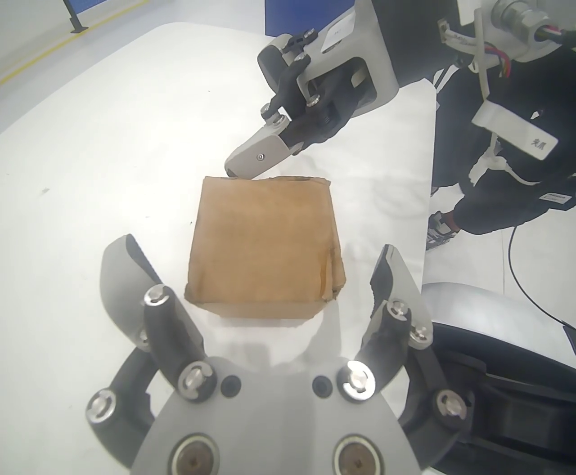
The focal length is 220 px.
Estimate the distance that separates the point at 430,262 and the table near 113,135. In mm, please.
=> about 1177 mm
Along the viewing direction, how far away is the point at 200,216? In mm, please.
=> about 129 mm
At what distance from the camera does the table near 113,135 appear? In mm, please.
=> about 279 mm
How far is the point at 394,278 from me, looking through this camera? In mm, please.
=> about 99 mm
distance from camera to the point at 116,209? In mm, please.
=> about 226 mm
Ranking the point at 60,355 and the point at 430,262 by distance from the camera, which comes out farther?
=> the point at 430,262
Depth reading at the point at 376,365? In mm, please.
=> about 66 mm
